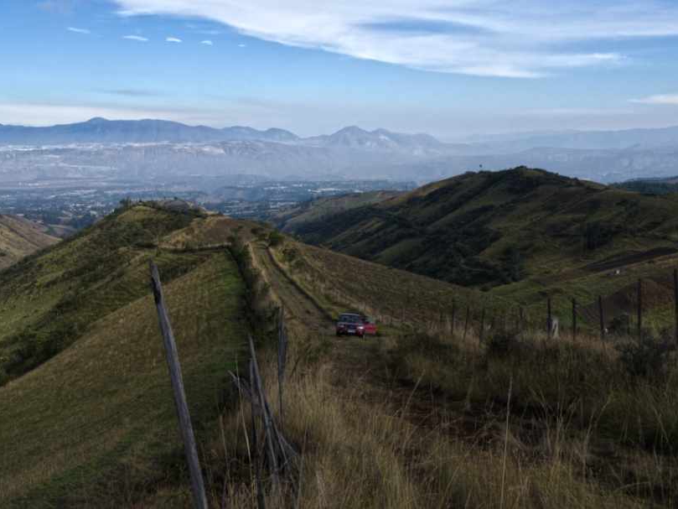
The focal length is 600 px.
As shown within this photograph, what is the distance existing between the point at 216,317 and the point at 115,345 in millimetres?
4920

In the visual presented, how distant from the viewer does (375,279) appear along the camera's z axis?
6661cm

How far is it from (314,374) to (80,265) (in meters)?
72.5

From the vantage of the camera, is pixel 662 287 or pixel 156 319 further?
pixel 662 287

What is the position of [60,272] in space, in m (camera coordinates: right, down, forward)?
(-35.97, 2.40, 77.92)

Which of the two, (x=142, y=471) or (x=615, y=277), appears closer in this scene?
(x=142, y=471)

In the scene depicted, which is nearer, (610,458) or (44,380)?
(610,458)

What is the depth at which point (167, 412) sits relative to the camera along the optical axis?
12.4 m

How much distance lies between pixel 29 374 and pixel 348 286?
108ft

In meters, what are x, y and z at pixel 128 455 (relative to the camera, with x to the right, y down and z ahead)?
(-2.91, 2.78, 8.33)

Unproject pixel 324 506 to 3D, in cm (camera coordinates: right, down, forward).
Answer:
(-10, 170, 406)

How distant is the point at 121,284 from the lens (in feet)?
161

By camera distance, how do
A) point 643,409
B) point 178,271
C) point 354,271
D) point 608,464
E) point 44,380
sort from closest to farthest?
1. point 608,464
2. point 643,409
3. point 44,380
4. point 178,271
5. point 354,271

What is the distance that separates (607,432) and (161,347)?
23086 mm

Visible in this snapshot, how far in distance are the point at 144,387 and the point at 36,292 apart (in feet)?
197

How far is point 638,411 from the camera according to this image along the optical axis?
692cm

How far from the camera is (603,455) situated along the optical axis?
20.3ft

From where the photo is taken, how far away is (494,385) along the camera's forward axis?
31.6 feet

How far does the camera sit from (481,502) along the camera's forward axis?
4467 millimetres

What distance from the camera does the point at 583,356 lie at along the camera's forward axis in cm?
960

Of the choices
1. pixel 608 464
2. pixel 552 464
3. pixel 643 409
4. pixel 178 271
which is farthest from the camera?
pixel 178 271

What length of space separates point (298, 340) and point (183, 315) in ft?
50.6

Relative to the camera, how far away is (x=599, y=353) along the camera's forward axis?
9.53 meters
